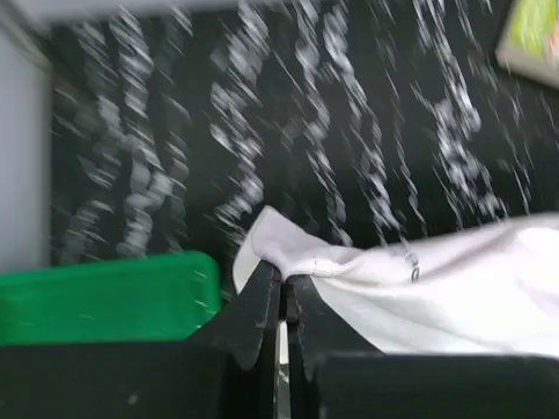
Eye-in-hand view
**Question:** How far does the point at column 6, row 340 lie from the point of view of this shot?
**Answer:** Approx. 0.484 m.

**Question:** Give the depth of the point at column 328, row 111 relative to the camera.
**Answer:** Approx. 0.563 m.

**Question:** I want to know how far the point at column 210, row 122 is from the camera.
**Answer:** Approx. 0.560 m.

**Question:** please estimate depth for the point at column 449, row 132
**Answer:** Approx. 0.556 m.

